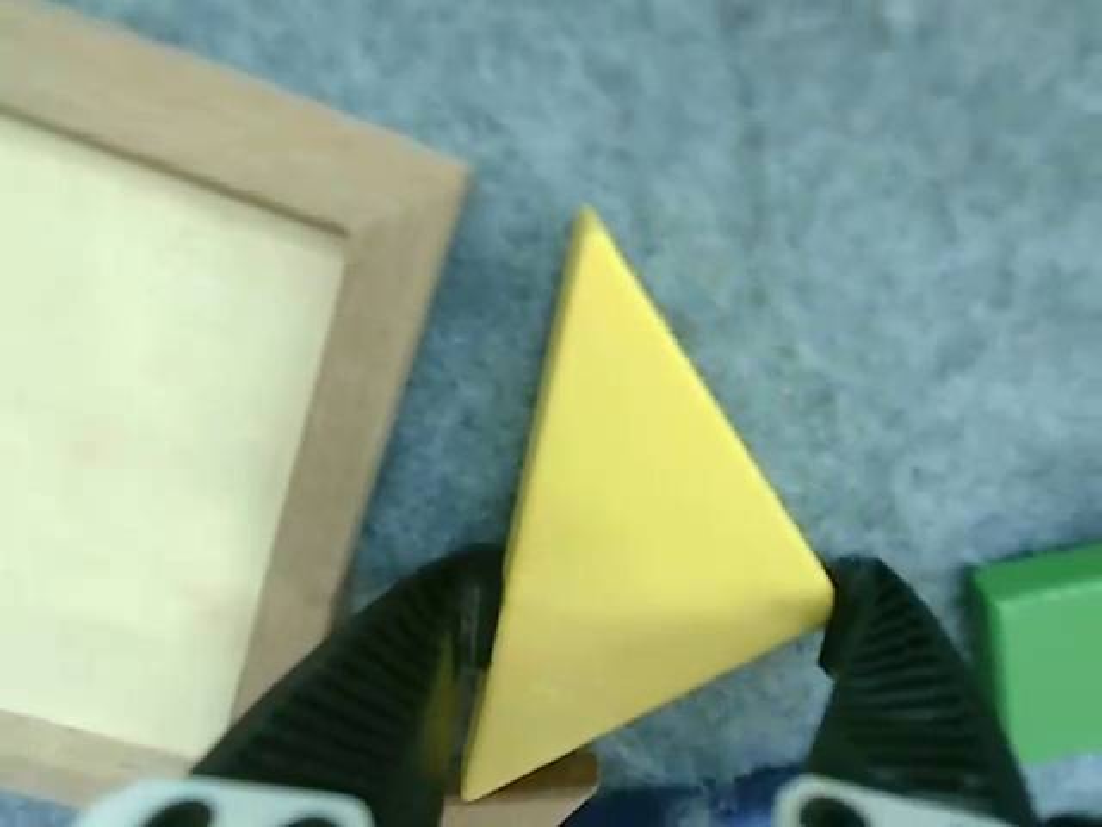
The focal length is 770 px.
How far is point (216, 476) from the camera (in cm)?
10.9
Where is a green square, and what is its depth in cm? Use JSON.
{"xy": [1039, 603], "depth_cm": 10.7}
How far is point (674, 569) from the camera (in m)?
0.10
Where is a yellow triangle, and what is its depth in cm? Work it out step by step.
Pixel: (660, 567)
Edges: (518, 502), (819, 563)
Apparent size = sqrt((819 - 518)**2 + (563 - 502)**2) = 307 px
Physical size ~ 4.1 cm
Distance = focal length * physical size / apparent size = 770 * 4.1 / 307 = 10.3 cm
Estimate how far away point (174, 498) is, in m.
0.11
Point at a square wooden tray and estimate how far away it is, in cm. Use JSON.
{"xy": [224, 248], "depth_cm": 9.2}
